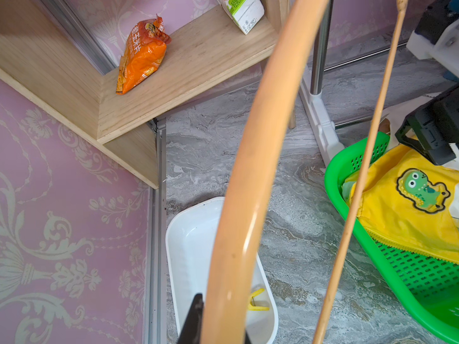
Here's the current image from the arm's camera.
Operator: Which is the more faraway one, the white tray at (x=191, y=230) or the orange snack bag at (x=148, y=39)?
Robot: The white tray.
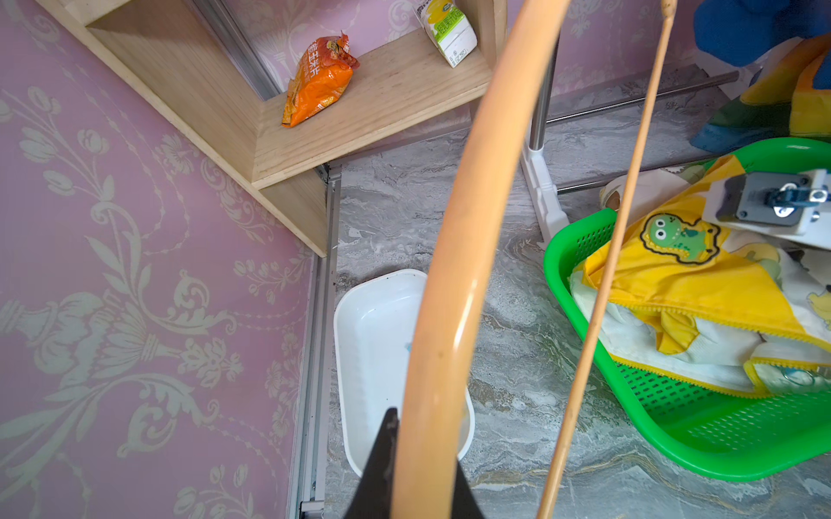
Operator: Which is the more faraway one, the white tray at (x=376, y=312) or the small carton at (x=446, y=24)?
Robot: The white tray.
